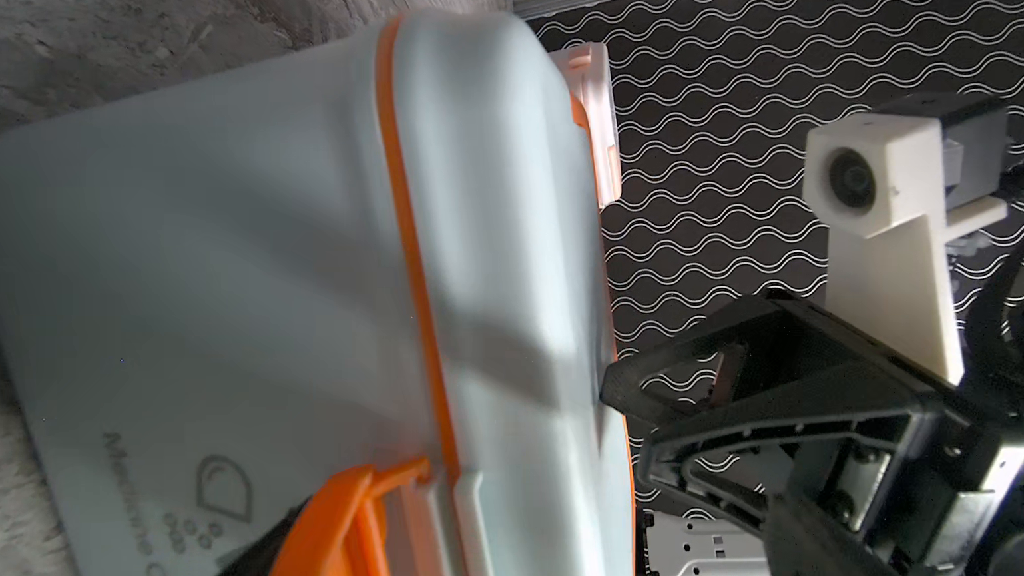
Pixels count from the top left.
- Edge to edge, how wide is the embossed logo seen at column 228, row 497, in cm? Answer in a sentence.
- The embossed logo seen at column 228, row 497 is approximately 1.6cm in width.
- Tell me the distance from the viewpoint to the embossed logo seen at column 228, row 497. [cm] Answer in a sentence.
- The estimated depth of the embossed logo seen at column 228, row 497 from the camera is 11.2cm.
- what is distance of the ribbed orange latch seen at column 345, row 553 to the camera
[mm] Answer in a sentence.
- Along the camera's viewing axis, the ribbed orange latch seen at column 345, row 553 is 72mm out.
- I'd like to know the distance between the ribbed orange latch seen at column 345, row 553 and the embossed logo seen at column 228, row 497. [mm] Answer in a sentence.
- The direct distance between the ribbed orange latch seen at column 345, row 553 and the embossed logo seen at column 228, row 497 works out to 64mm.
